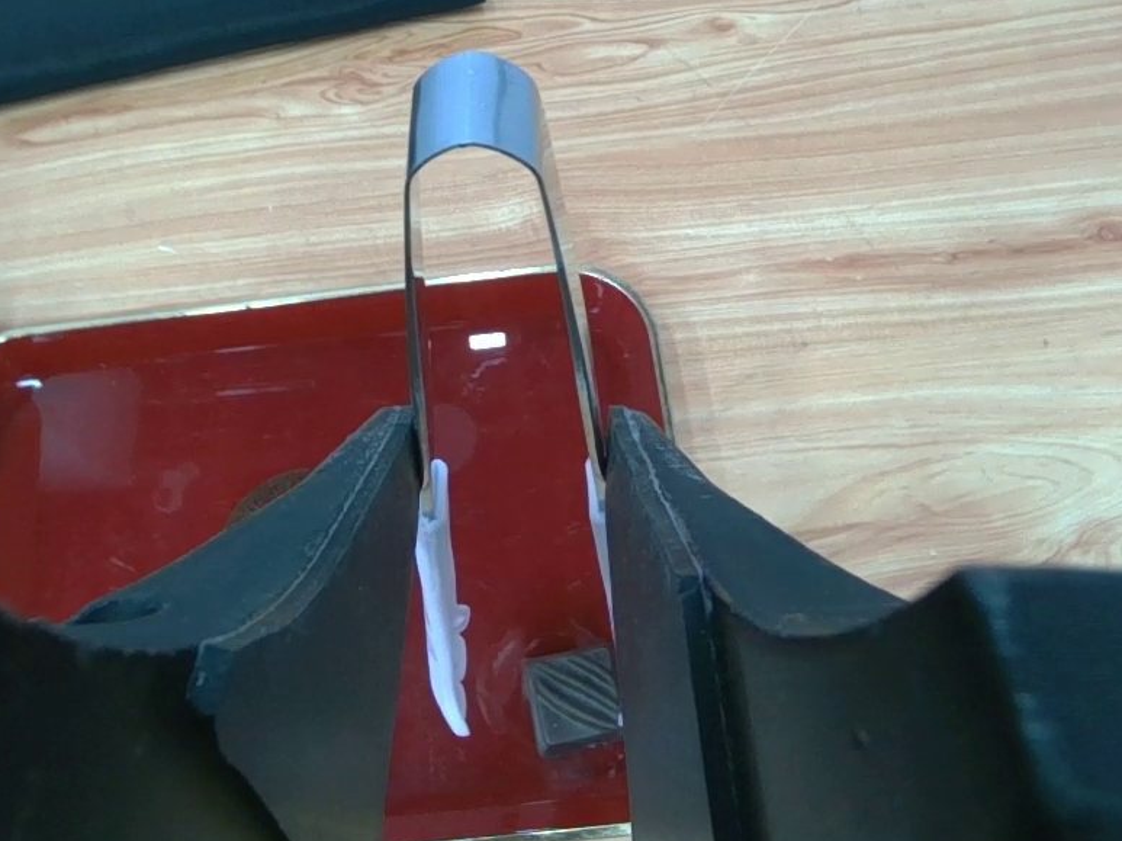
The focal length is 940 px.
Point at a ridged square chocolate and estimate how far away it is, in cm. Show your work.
Position in the image: (574, 699)
Edge pixels: (564, 653), (584, 745)
Size in pixels = √((584 - 564)² + (745 - 653)²) = 94 px
Physical size ≈ 2.5 cm
Depth = focal length × physical size / size in pixels = 940 × 2.5 / 94 = 25.0 cm
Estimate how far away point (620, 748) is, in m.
0.267
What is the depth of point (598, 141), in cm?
35.4
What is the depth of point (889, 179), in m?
0.339
